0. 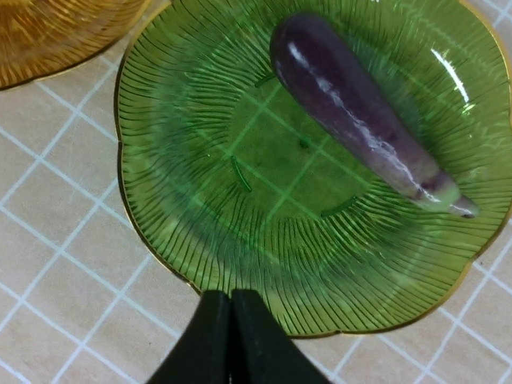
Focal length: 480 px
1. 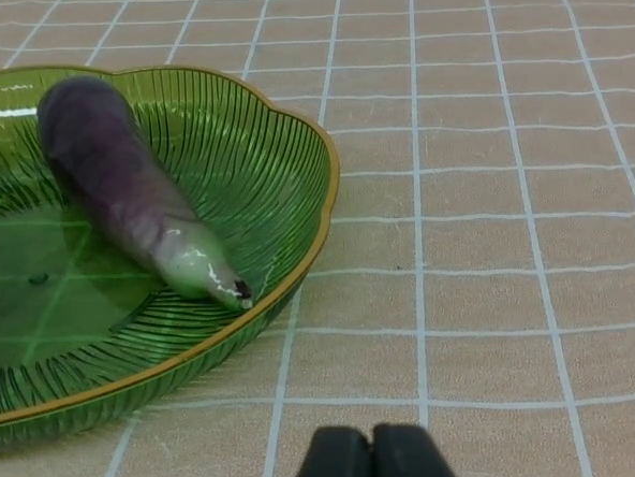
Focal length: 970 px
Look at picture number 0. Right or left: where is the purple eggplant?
Right
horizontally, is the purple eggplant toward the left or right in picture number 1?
Left
